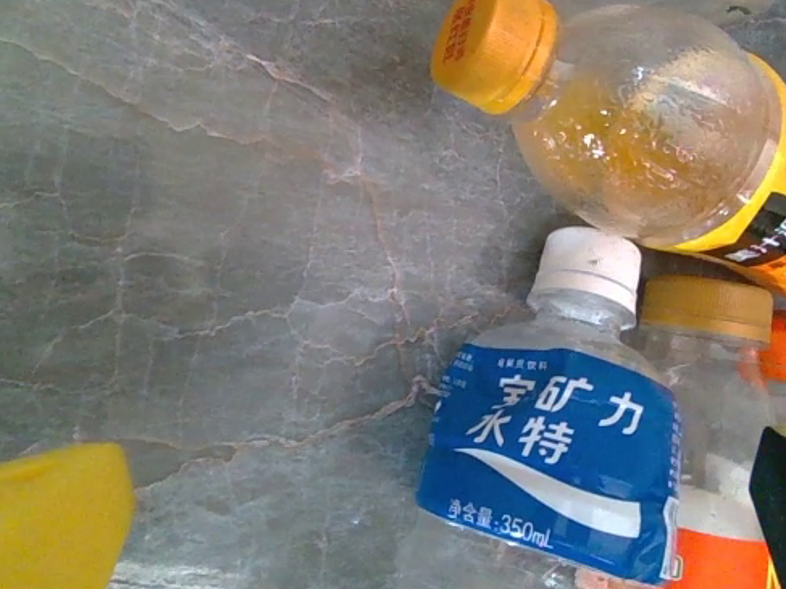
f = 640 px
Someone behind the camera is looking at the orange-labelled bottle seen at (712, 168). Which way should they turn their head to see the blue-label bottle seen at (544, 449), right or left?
left
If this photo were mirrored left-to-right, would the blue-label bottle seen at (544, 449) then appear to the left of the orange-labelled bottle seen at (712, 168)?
no
